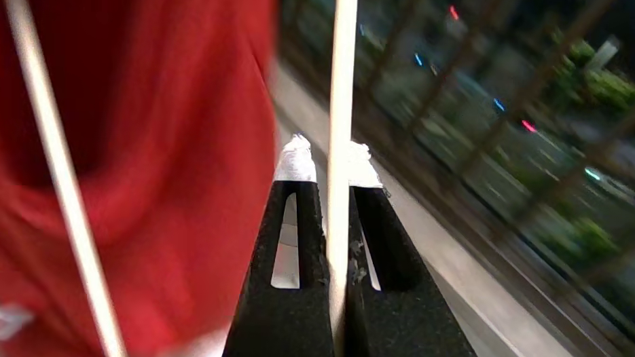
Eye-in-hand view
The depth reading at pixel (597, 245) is seventy-five centimetres.
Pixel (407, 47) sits eighty-seven centimetres from the camera.
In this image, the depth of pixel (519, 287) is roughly seventy-nine centimetres.
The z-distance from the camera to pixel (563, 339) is seventy-four centimetres.
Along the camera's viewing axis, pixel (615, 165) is seventy centimetres out.
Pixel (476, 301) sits seventy-nine centimetres from the camera.
